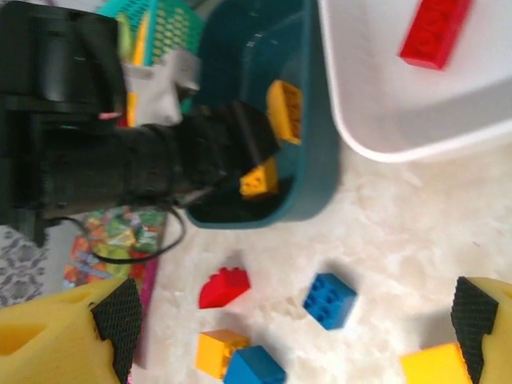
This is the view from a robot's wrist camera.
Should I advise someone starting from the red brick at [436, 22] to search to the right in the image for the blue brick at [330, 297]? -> no
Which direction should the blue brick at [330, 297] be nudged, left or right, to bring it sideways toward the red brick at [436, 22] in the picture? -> right
